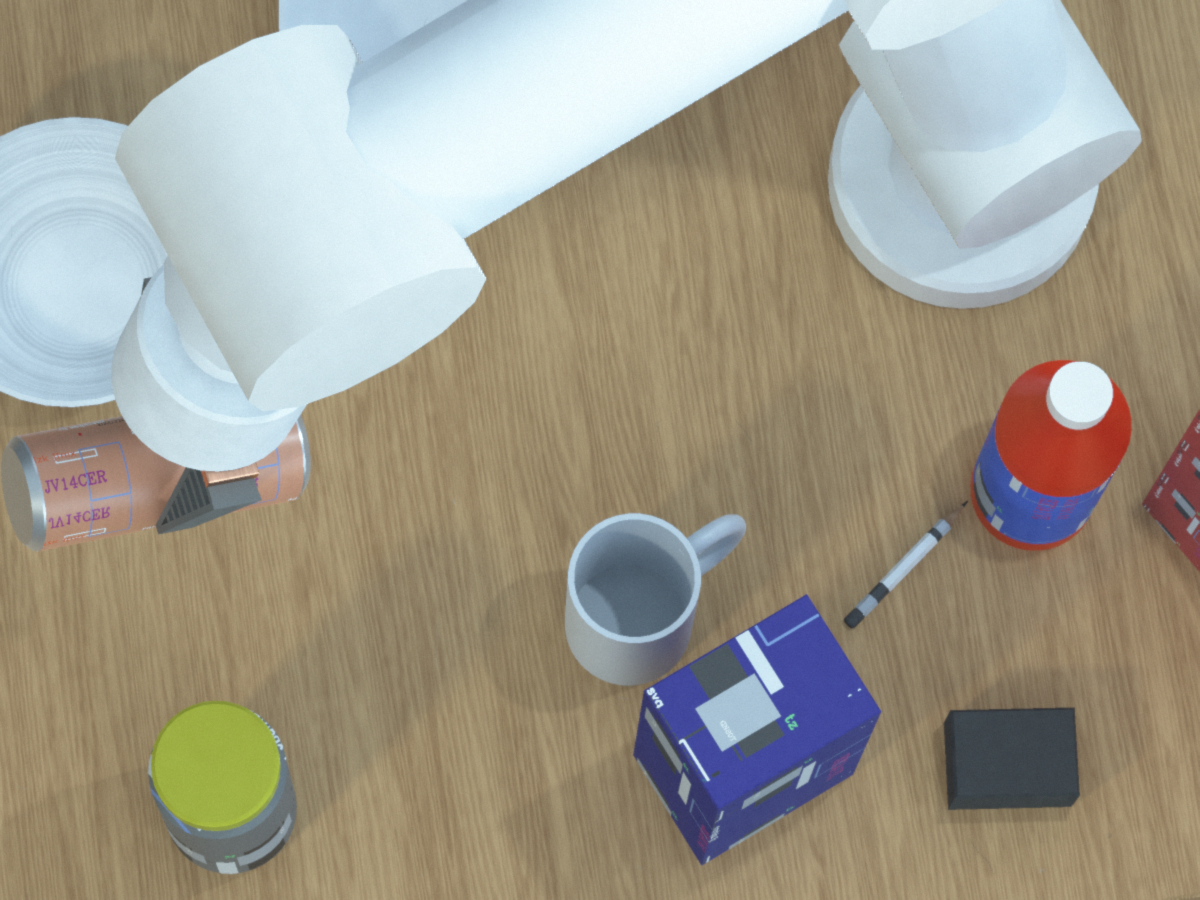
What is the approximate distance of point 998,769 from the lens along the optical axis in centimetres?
208.0

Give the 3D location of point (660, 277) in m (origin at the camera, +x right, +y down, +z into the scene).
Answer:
(0.032, -0.091, 2.180)

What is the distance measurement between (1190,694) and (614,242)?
381mm

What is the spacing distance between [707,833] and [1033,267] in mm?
356

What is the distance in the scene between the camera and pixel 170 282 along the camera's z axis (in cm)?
170.2

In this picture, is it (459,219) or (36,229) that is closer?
(459,219)

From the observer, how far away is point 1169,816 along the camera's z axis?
2.112 metres

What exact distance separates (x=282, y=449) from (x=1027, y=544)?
1.435 feet

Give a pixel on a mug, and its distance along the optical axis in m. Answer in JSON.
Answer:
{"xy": [639, 593], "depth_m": 2.131}

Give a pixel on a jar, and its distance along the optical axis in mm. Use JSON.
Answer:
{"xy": [223, 787], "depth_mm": 1973}

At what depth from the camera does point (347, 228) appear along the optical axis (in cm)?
160.9

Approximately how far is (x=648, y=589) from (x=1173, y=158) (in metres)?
0.367

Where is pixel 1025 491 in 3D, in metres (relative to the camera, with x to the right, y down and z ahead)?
(0.210, 0.020, 2.047)

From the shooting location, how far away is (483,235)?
218.4 centimetres

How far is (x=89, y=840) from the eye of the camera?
209.5cm

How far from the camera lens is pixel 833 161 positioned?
2.165m

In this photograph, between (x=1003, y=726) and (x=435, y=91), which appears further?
(x=1003, y=726)

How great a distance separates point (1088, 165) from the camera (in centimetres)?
204.5
